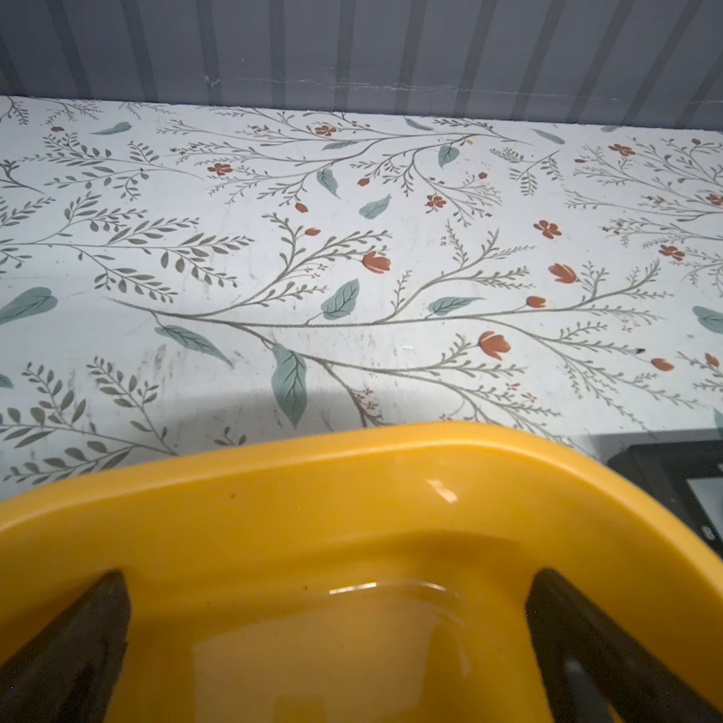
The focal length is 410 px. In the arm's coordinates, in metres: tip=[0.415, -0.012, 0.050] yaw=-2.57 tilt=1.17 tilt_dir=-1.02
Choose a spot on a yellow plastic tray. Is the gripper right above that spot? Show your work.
Yellow plastic tray: at (329, 568)
Spot straight below the gripper: (319, 624)
Error right in the picture ~ 0.002 m
Error up in the picture ~ 0.013 m
Picture right, in the arm's axes = (cos(yaw), sin(yaw)) = (cos(-2.57), sin(-2.57)) = (-0.841, -0.541)
Picture up, in the arm's axes = (-sin(yaw), cos(yaw)) = (0.541, -0.841)
Move = error right * picture right + error up * picture up = 0.002 * (-0.841, -0.541) + 0.013 * (0.541, -0.841) = (0.005, -0.012) m
New position = tip + move = (0.415, -0.012) + (0.005, -0.012) = (0.420, -0.024) m
Distance to move = sqrt(0.005**2 + (-0.012)**2) = 0.013 m
Lined up (within 0.02 m)? 0.013 < 0.02, so yes
